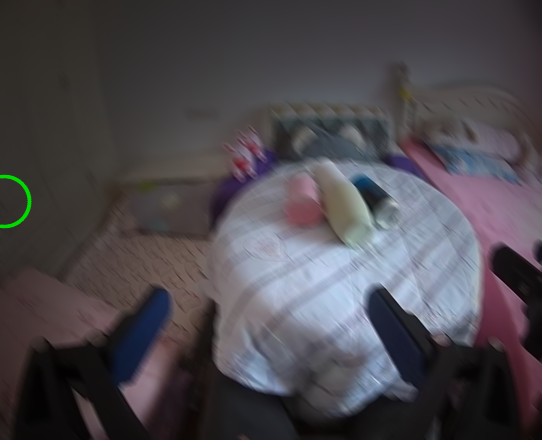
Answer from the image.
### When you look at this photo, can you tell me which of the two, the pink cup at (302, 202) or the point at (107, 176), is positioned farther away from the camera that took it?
the point at (107, 176)

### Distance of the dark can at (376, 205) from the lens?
0.404 m

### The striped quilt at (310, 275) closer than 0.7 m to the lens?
yes

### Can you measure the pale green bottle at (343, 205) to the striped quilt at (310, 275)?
0.131 m

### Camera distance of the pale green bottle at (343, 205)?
0.389 m

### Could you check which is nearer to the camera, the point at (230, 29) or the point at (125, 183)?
the point at (230, 29)

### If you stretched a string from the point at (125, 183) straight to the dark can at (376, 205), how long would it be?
1.623 m

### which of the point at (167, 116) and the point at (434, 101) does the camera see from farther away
the point at (167, 116)

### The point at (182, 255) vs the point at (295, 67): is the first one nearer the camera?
yes

